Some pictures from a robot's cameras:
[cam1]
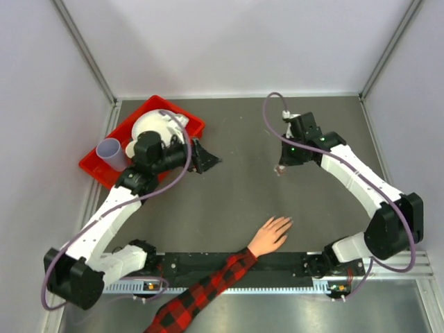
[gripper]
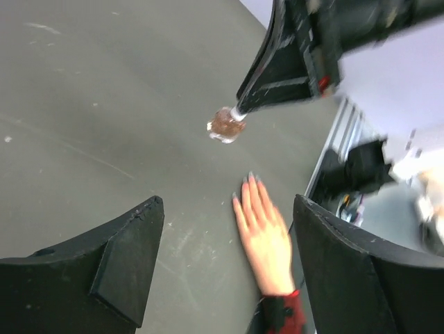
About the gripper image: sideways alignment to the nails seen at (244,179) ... 3.1 cm to the right
